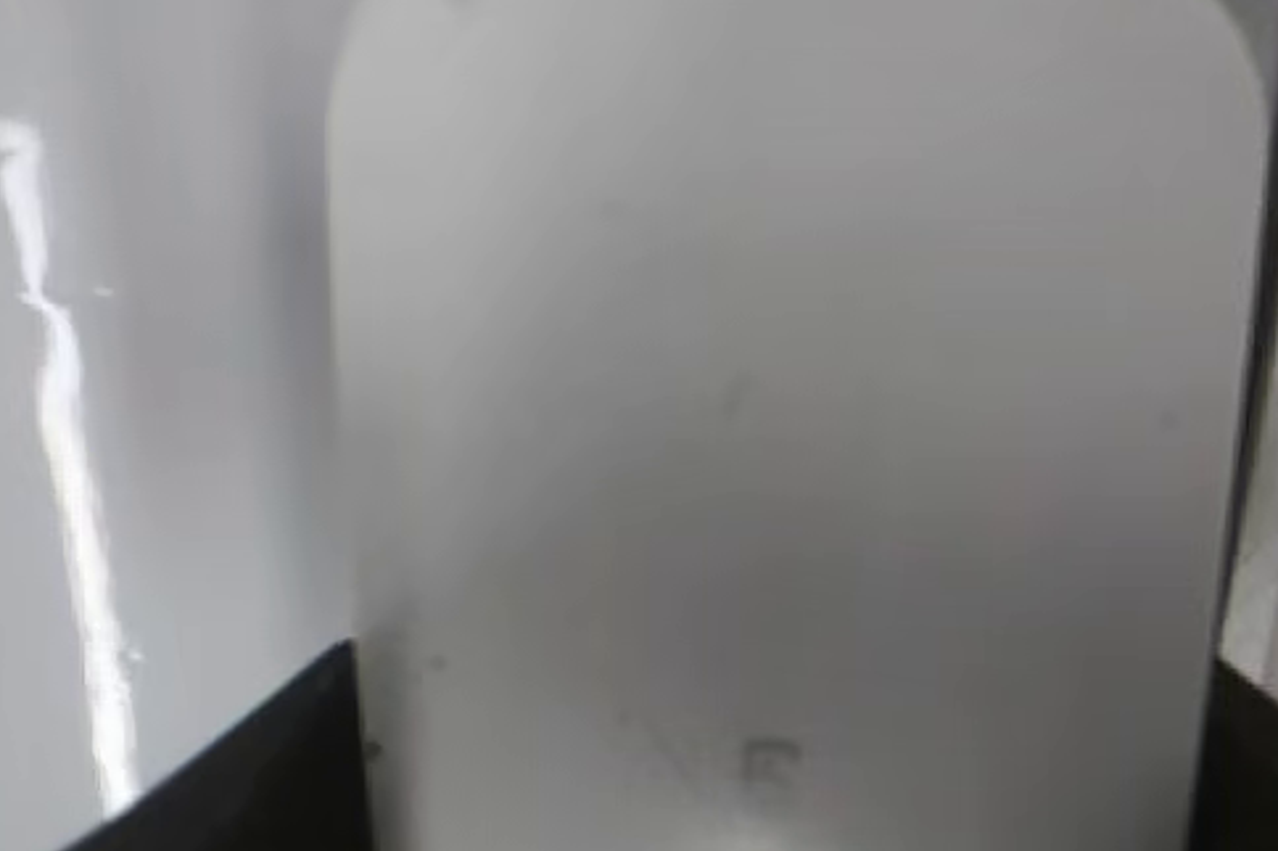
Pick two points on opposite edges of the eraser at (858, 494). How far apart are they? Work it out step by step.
Physical size: about 6.4 cm
Endpoints: (349, 494), (1229, 494)
Size in pixels = 1229 - 349 = 880 px
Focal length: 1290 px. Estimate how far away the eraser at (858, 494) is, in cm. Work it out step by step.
Distance from the camera = focal length * physical size / size in pixels = 1290 * 6.4 / 880 = 9.4 cm
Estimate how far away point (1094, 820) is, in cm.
10.0
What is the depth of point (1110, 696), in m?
0.097
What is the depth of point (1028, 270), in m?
0.089
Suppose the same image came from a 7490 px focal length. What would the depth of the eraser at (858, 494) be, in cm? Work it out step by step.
Distance from the camera = focal length * physical size / size in pixels = 7490 * 6.4 / 880 = 54.5 cm
